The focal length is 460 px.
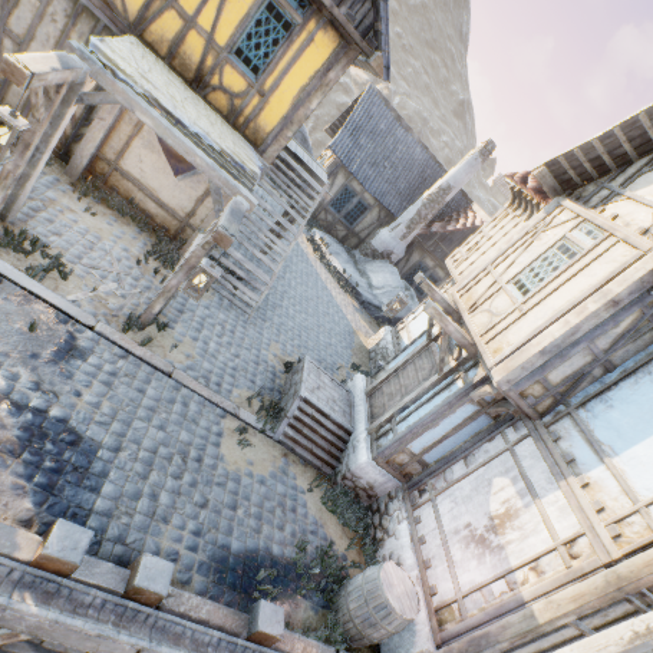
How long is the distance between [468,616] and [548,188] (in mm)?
8751

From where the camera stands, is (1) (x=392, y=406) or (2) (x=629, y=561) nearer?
(2) (x=629, y=561)

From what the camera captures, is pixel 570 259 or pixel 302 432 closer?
pixel 570 259

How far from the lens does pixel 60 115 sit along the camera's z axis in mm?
7282

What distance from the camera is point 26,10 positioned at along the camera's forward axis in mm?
9345

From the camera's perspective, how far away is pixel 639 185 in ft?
27.9

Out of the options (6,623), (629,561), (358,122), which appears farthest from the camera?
(358,122)

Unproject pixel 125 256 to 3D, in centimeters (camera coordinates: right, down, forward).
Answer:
(-412, -139, 982)

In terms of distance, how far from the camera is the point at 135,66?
7.97 meters

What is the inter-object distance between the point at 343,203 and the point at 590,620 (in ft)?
63.4

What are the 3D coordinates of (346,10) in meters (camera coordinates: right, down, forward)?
(0.40, -5.80, 9.19)

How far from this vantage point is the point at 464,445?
8720 millimetres

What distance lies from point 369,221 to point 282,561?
726 inches

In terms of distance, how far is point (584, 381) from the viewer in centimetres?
746

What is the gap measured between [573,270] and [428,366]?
3342 millimetres

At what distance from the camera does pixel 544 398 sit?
759 cm

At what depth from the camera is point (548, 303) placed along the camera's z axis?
7889 millimetres

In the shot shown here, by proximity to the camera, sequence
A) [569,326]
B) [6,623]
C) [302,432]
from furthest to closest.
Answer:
[302,432]
[569,326]
[6,623]

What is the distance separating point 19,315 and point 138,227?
4.56 metres

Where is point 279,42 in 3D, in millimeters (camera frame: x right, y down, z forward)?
(-899, -5472, 9628)

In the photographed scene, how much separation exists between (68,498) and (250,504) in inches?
111

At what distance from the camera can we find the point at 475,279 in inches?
413

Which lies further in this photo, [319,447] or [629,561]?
[319,447]
